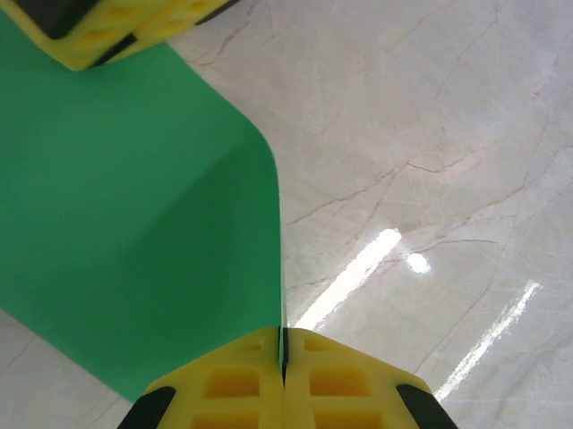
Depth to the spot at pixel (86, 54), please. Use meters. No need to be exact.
I'd estimate 0.10 meters.
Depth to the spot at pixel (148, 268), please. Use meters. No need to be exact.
I'd estimate 0.12 meters.
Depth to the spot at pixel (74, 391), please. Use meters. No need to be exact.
I'd estimate 0.11 meters.
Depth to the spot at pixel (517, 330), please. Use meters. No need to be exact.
I'd estimate 0.16 meters.
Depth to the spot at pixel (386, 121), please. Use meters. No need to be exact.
I'd estimate 0.14 meters.
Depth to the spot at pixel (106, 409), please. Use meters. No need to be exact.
I'd estimate 0.12 meters.
